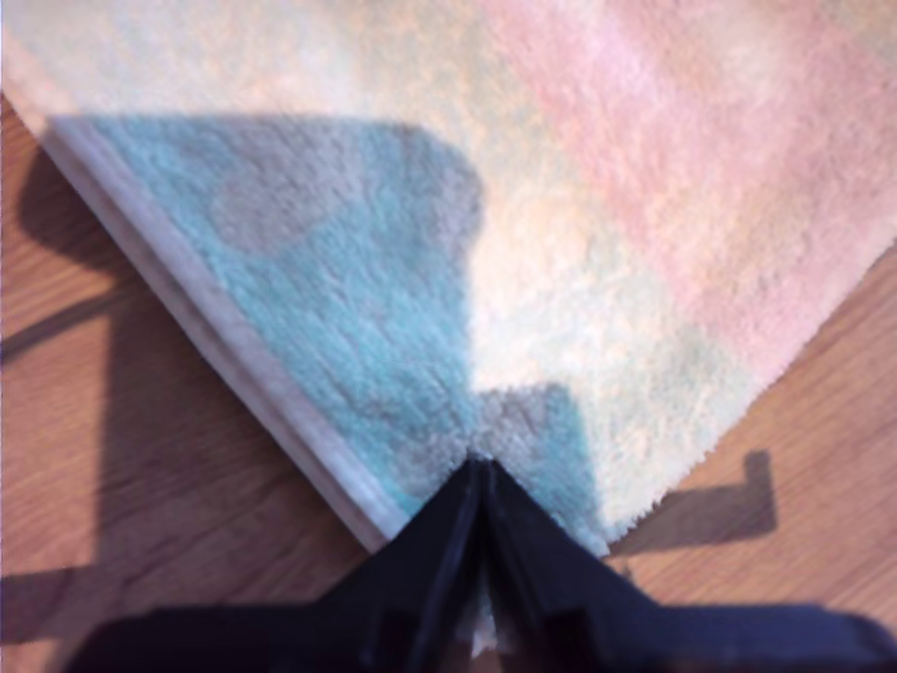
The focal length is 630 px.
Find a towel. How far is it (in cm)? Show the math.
Location: (530, 234)
Edge pixels: (146, 276), (861, 276)
Size in the image = 861 - 146 = 715 px
Real size ~ 14.7 cm
Distance = focal length * real size / size in the image = 630 * 14.7 / 715 = 13.0 cm
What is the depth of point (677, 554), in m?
0.131
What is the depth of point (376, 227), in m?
0.122
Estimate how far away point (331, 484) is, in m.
0.113
